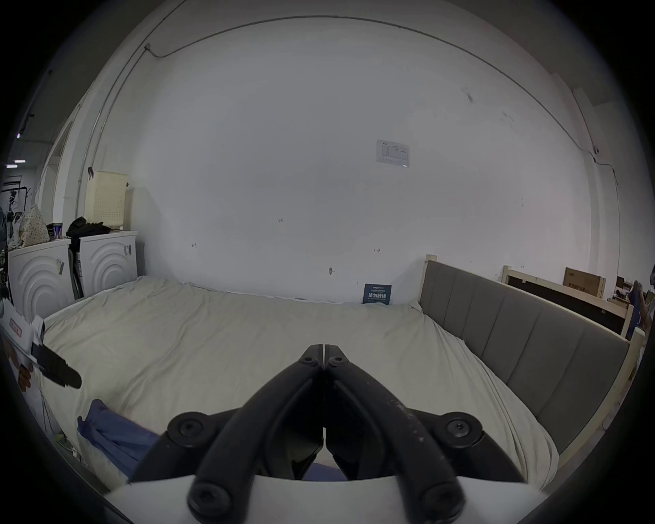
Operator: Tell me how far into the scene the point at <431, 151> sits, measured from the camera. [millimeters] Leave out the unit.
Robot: 1065
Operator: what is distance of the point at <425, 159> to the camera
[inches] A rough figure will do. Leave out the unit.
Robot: 42
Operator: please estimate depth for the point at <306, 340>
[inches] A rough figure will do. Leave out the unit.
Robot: 27
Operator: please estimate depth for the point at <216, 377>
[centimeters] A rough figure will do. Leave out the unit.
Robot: 42
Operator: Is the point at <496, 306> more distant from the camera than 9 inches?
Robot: Yes.
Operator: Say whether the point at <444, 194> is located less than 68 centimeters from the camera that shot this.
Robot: No.
